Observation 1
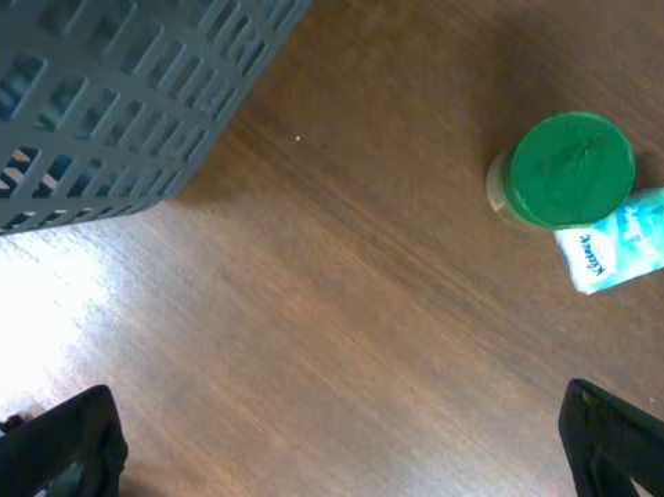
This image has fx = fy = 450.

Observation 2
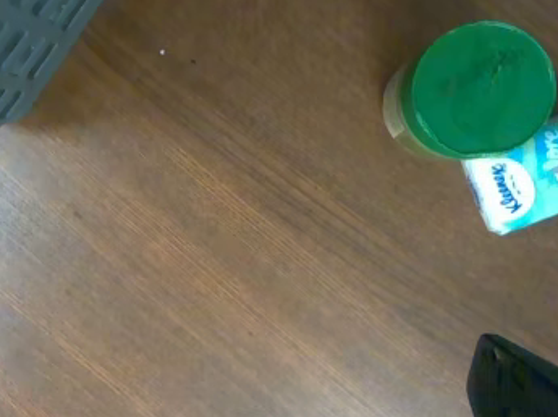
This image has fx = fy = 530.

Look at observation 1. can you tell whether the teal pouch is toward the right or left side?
Right.

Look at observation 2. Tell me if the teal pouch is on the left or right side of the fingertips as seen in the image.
Right.

